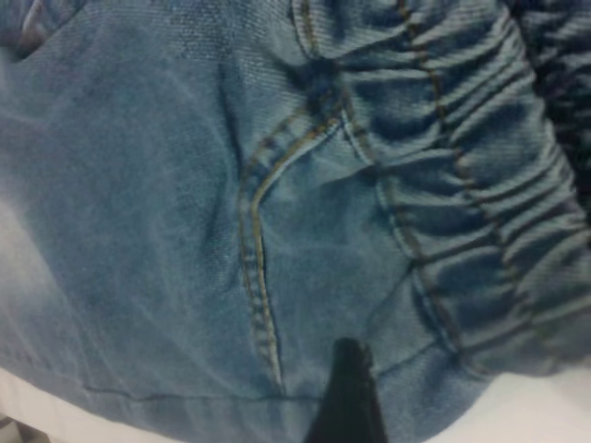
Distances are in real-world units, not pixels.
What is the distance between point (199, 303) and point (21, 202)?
12.2 centimetres

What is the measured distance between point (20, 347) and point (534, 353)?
1.062 feet

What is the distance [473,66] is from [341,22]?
0.03 meters

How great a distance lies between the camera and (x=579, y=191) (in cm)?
11.2

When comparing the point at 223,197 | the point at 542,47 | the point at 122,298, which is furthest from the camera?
the point at 122,298

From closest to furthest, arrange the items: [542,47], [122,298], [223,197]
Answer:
[542,47], [223,197], [122,298]

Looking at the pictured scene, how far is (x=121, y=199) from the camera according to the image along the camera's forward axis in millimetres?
224

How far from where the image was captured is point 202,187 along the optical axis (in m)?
0.19

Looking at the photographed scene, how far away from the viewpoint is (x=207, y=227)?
0.19 metres

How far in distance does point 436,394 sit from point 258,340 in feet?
0.23

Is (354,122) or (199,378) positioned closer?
(354,122)

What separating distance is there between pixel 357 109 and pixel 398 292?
48 millimetres

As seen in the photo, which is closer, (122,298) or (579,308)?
(579,308)

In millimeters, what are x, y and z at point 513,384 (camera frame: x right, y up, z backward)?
(57, -40, -145)

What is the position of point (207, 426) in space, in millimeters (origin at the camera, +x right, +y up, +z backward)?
(-36, -86, -243)

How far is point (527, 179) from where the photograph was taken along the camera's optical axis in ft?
0.37

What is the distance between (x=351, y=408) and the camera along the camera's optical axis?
0.09 metres

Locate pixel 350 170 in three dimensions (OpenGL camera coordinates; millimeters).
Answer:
(15, 14, -141)

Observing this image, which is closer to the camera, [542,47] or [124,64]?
[542,47]

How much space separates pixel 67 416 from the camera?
1.150ft

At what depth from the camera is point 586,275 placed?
0.11 m

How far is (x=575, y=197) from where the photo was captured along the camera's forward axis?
109mm

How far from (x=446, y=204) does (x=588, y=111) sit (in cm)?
3.3
